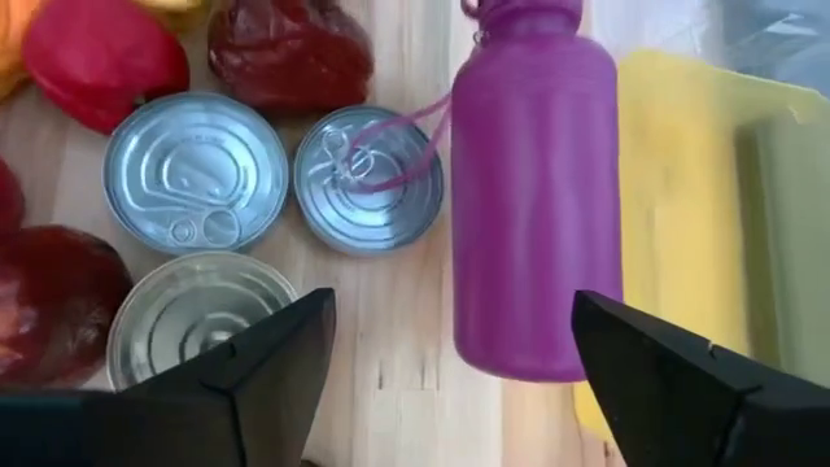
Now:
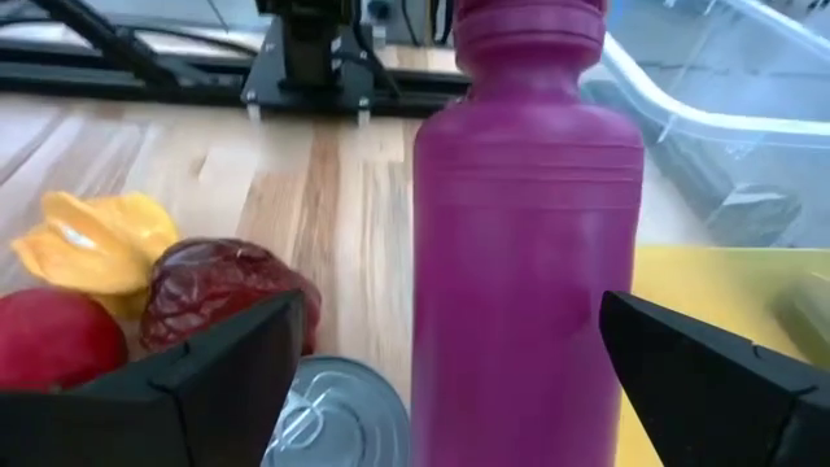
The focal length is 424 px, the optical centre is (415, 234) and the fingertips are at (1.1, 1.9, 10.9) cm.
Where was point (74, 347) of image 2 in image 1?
[153, 62]
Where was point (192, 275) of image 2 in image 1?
[268, 9]
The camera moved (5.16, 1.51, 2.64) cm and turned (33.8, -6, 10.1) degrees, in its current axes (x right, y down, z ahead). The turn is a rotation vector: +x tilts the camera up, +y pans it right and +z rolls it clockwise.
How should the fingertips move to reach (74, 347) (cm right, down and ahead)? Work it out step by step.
In image 1: (153, 62)
Lens distortion: small
Corrected for the turn = (153, 62) rotated by (-33.8, 6, -10.1) degrees = (215, 364)
Disparity in x = 215 − 74 = 141 px
Pixels from centre = 215 − 415 = -200 px
Depth = (focal length × move right − pixels from centre × move ahead) / disparity = (424 × 5.16 − (-200) × 2.64) / 141 = (2187.84 − (-528)) / 141 = 2715.84 / 141 = 19.3 cm
Right of the camera ≈ -15.7 cm
Down from the camera ≈ 5.2 cm
From the fingertips = (right, down, depth) − fingertips = (-15.7, 5.2, 19.3) − (1.1, 1.9, 10.9) = (-16.8, 3.3, 8.4) cm
Between the fingers? no
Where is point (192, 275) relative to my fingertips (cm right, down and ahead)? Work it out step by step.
In image 1: (268, 9)
Lens distortion: small
Corrected for the turn = (268, 9) rotated by (-33.8, 6, -10.1) degrees = (317, 300)
Disparity in x = 317 − 192 = 125 px
Pixels from centre = 317 − 415 = -98 px
Depth = (focal length × move right − pixels from centre × move ahead) / disparity = (424 × 5.16 − (-98) × 2.64) / 125 = (2187.84 − (-258.72)) / 125 = 2446.56 / 125 = 19.6 cm
Right of the camera = (x − centre x) × depth / focal length = (192 − 415) × 19.6 / 424 = -10.3 cm
Down from the camera = (y − centre y) × depth / focal length = (275 − 234) × 19.6 / 424 = 1.9 cm
From the fingertips = (right, down, depth) − fingertips = (-10.3, 1.9, 19.6) − (1.1, 1.9, 10.9) = (-11.4, 0.0, 8.7) cm
Between the fingers? no
